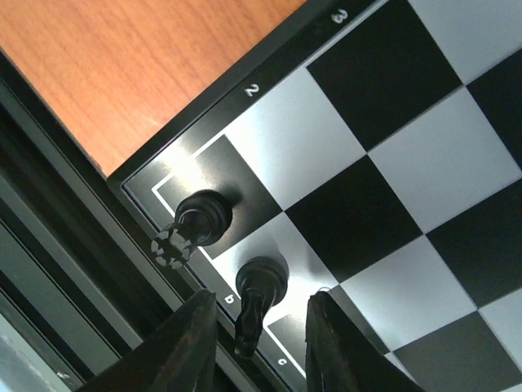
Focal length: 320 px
In this image, the depth of the board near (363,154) is roughly ten centimetres.
To bring the tool in line with the board, nudge it right.
Measured from the fingertips, the black chessman near (204,216) is three centimetres away.
